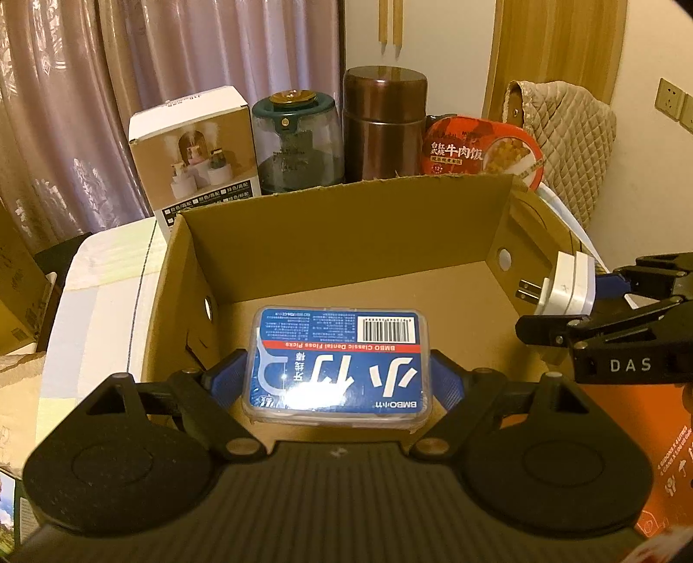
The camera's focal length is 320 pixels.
### does the floss pick case near (340, 361) sit closer to the lens than the open cardboard box near (346, 242) does
Yep.

### What's the spatial distance between the open cardboard box near (346, 242) and the floss pick case near (340, 361)?
Roughly 0.193 m.

### What depth would a depth sensor at the camera report for the spot at (551, 94)?
Roughly 0.440 m.

### Depth to the spot at (408, 277), please.
Roughly 0.365 m.

### How far does the camera sit from the spot at (497, 263)?
Roughly 0.355 m.

